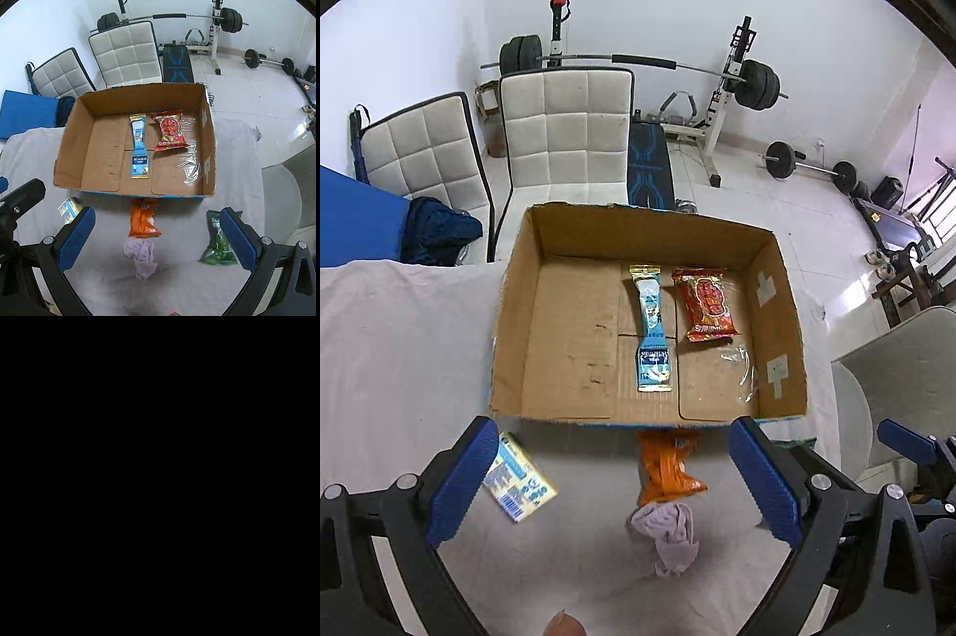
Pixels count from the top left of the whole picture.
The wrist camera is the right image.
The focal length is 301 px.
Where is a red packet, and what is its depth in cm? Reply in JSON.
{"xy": [708, 304], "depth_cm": 38.6}
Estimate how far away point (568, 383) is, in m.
0.37
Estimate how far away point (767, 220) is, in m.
1.51
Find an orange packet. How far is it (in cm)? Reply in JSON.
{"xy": [666, 468], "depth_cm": 31.3}
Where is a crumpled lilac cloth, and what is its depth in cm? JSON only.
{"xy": [671, 536], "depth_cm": 27.9}
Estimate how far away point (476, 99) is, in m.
1.22
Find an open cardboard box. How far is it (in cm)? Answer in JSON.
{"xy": [512, 313], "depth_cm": 31.8}
